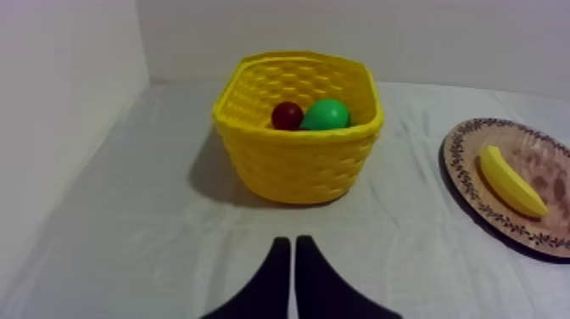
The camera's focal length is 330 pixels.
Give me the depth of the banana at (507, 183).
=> 35.5 cm
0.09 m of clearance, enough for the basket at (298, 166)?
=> No
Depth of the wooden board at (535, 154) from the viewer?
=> 43.9 cm
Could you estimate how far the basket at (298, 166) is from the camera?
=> 33.5 cm
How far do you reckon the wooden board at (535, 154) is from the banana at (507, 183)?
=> 16.6 cm
